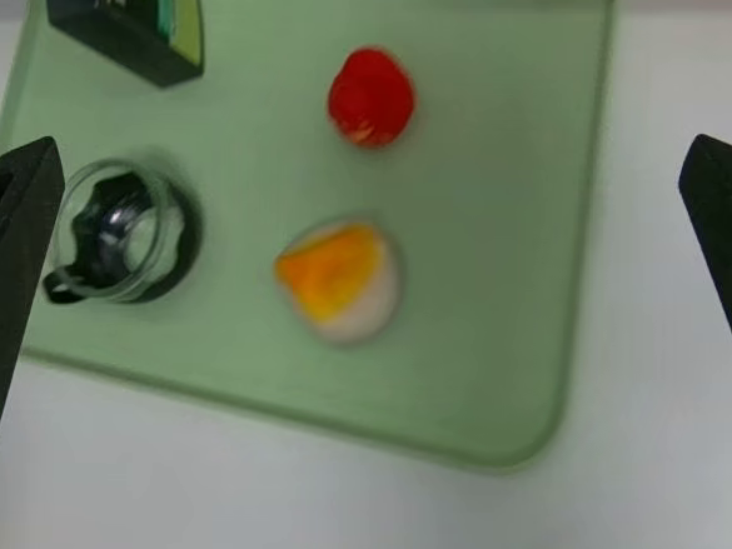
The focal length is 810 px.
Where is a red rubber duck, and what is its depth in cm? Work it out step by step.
Location: (368, 100)
Endpoints: (336, 76), (407, 121)
Size in the image = √((407 - 336)² + (121 - 76)²) = 84 px
Real size ≈ 4.3 cm
Distance = focal length × real size / size in the image = 810 × 4.3 / 84 = 41.5 cm
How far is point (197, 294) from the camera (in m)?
0.463
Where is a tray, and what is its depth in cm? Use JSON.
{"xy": [484, 3], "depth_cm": 43.0}
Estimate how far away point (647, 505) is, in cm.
34.4
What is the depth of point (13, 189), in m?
0.103
